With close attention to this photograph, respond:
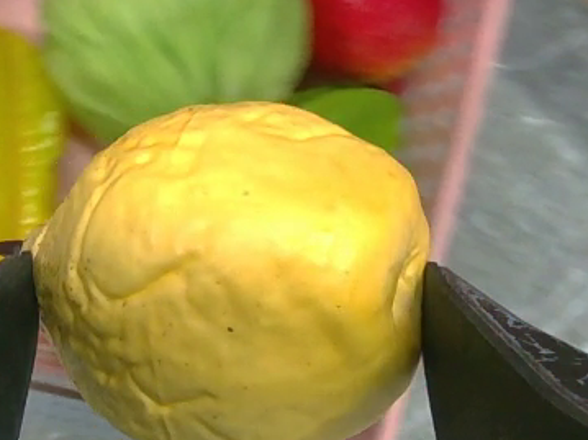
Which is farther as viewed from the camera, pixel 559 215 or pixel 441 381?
pixel 559 215

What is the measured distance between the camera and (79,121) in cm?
25.9

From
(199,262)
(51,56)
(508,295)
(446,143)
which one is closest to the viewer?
(199,262)

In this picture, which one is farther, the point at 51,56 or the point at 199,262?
the point at 51,56

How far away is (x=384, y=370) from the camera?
0.434 feet

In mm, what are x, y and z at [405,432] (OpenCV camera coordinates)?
(55, 105, 356)

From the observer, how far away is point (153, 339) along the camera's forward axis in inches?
4.83

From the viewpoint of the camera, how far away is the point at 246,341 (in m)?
0.121

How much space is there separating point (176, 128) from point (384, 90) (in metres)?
0.202

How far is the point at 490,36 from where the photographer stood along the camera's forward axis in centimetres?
27.9

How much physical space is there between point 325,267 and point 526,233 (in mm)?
285

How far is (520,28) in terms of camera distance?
0.381 meters

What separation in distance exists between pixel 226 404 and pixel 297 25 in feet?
0.536

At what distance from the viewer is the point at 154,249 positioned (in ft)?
0.394

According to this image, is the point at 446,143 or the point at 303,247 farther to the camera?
the point at 446,143

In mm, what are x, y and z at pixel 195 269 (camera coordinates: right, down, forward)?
(-17, 8, 119)

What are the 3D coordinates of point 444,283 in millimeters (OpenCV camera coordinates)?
(27, 11, 130)

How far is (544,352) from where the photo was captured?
0.321ft

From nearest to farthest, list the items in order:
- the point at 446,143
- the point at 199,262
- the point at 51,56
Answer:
the point at 199,262 → the point at 51,56 → the point at 446,143

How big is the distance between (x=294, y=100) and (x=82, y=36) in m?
0.088

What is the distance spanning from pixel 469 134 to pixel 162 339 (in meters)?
0.185

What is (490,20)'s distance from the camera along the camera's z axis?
0.279 metres

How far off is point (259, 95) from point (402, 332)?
0.136 metres
